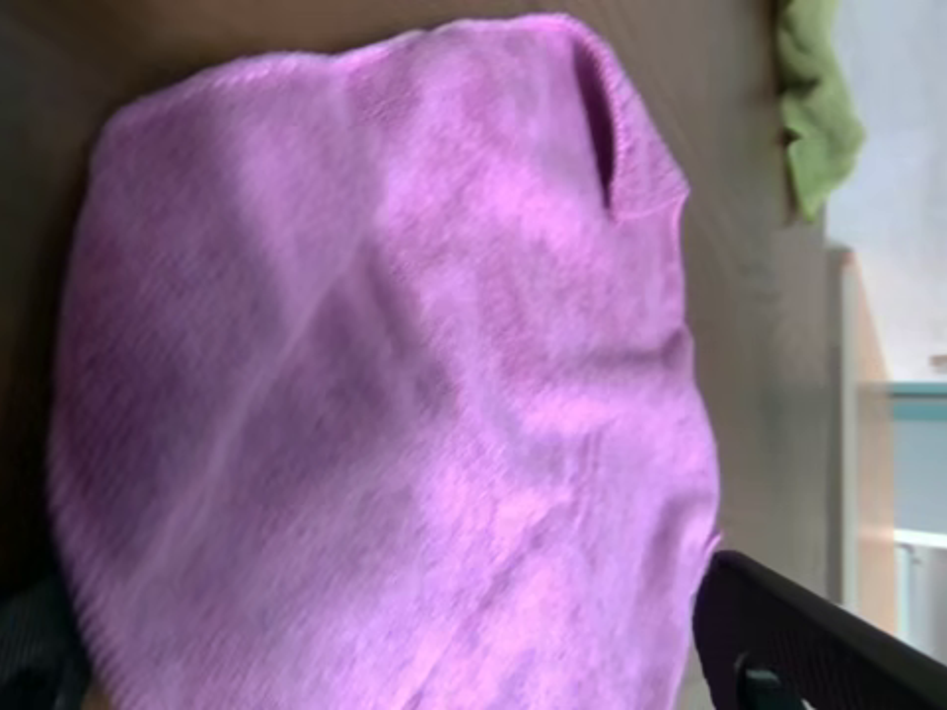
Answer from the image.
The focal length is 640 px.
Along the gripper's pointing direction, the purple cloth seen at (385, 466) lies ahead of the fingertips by 0.050 m.
